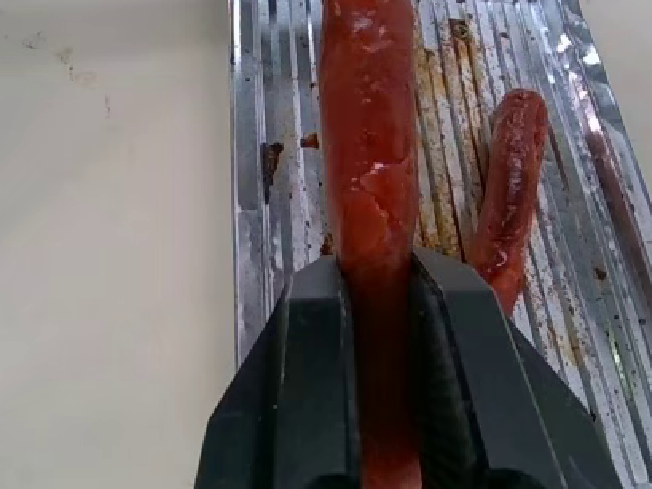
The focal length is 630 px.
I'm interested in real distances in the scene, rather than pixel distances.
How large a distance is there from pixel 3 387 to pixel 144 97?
9.7cm

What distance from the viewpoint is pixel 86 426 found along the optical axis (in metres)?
0.17

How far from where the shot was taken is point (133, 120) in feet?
0.66

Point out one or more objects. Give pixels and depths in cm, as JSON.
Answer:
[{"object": "sausage", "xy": [373, 182], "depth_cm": 8.9}]

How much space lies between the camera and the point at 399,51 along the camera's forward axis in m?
0.10

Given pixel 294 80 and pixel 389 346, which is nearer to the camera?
pixel 389 346

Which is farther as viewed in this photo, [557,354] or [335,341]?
[557,354]

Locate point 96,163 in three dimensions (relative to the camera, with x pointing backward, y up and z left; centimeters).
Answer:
(-19.3, 2.5, 7.0)

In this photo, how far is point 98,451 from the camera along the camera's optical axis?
16.3 centimetres

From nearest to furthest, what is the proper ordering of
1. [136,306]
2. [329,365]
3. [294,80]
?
[329,365] < [136,306] < [294,80]

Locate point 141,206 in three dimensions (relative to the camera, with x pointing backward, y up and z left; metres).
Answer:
(-0.191, 0.012, 0.056)

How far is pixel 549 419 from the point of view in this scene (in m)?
0.06

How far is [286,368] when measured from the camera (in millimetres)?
67

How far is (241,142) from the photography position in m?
0.19

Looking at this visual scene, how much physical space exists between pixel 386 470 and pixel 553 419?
0.106 ft

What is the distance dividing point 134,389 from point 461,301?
0.12m

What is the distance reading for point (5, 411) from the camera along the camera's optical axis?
163 millimetres

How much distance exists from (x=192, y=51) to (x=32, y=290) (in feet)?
0.31
